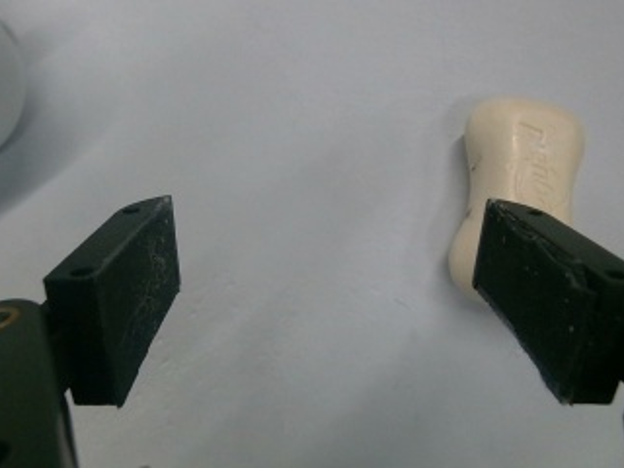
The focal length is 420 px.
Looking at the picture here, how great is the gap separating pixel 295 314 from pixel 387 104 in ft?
0.369

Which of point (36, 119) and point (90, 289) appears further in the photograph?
point (36, 119)

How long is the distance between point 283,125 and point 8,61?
4.55 inches

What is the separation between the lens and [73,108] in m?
0.199

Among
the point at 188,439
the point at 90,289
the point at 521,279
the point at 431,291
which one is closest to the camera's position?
the point at 90,289

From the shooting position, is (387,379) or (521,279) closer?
(521,279)

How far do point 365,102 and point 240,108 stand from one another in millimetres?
62

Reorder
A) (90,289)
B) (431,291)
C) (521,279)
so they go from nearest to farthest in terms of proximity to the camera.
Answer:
1. (90,289)
2. (521,279)
3. (431,291)

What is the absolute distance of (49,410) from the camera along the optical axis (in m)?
0.052

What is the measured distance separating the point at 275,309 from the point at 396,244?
6.1 centimetres

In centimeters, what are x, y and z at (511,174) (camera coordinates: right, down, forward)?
(8.0, -2.4, 17.1)

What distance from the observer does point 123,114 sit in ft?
0.657

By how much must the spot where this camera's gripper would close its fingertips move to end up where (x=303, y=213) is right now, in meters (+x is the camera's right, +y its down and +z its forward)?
(-0.006, -0.005, 0.086)

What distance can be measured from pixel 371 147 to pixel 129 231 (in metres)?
0.143

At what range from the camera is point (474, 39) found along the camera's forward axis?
224 mm

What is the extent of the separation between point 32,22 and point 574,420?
31.4 cm

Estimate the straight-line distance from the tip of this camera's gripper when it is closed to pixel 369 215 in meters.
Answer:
0.091

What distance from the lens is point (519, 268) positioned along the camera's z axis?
89mm

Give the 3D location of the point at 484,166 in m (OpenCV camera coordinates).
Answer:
(0.072, -0.028, 0.179)

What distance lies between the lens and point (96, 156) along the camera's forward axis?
19.4 centimetres

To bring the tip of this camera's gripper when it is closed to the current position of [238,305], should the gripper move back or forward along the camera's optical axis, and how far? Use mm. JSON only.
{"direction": "forward", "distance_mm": 73}

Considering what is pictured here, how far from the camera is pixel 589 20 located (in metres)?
0.233

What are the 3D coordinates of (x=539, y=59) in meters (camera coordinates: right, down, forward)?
(0.119, -0.092, 0.224)

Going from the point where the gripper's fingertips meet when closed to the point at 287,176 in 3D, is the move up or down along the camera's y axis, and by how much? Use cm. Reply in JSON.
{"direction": "up", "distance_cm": 2.2}

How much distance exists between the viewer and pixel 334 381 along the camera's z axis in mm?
175

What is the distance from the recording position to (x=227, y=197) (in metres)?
0.193

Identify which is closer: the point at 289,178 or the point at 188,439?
the point at 188,439
